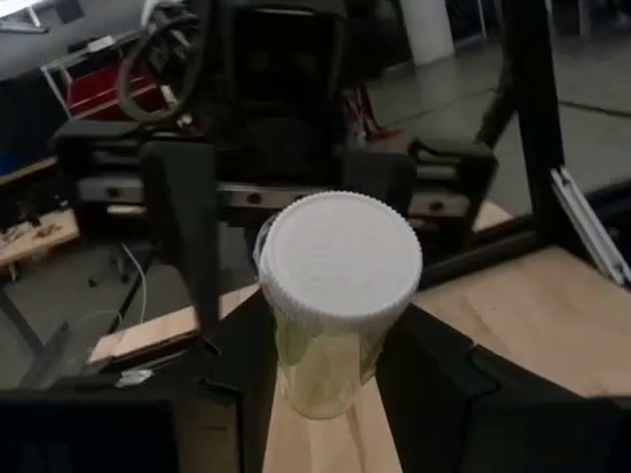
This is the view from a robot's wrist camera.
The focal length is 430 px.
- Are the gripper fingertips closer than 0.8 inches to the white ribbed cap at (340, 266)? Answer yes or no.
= No
